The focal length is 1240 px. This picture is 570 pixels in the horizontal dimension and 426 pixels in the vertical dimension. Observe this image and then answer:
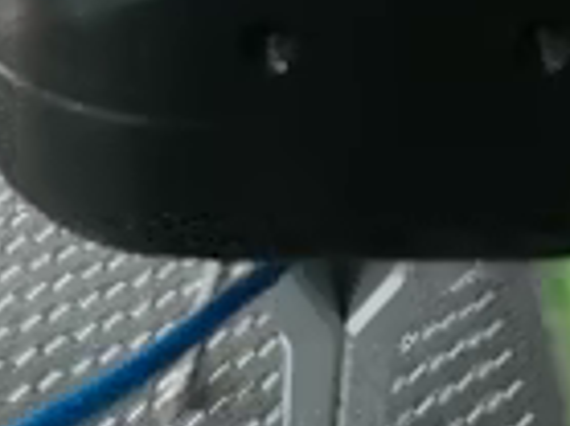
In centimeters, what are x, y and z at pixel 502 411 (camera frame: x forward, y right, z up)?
(47.1, 8.3, -7.6)

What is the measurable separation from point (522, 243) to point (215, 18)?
0.095 ft

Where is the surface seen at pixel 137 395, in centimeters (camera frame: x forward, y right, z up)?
(42.3, -5.1, -6.3)

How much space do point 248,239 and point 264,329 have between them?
389 millimetres

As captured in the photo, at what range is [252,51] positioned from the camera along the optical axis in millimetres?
80

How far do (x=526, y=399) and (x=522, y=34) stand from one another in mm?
419

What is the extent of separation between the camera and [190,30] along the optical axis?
3.10 inches

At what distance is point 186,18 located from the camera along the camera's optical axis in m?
0.078

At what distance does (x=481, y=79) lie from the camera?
82mm

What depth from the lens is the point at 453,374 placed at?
0.484 metres

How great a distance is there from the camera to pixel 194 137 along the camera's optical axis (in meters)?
0.084

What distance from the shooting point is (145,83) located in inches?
3.20

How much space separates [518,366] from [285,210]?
1.400 ft

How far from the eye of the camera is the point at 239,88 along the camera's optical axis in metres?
0.081

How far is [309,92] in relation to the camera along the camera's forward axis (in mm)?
82

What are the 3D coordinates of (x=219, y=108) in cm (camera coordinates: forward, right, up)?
(8.2, -0.4, 0.7)
